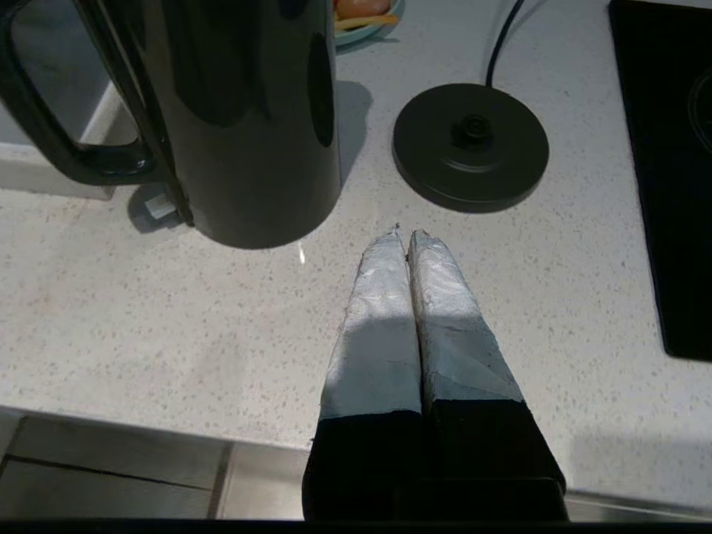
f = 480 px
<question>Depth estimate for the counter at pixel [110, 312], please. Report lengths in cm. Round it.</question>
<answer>37</answer>
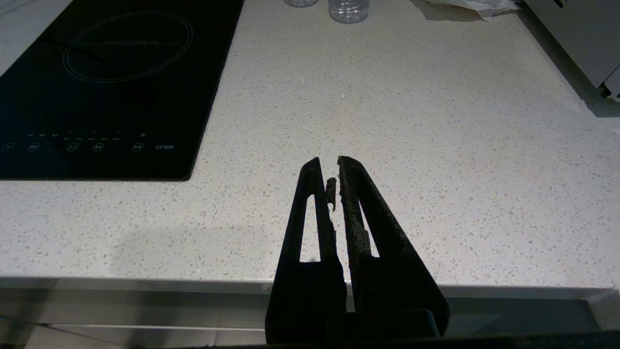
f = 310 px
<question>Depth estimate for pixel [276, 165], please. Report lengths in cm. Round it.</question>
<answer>33</answer>
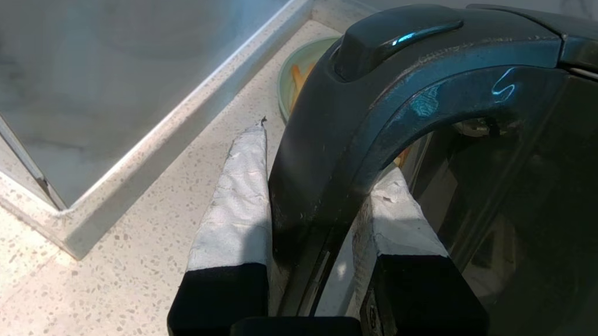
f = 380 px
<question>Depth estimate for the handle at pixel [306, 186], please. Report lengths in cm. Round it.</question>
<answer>10</answer>
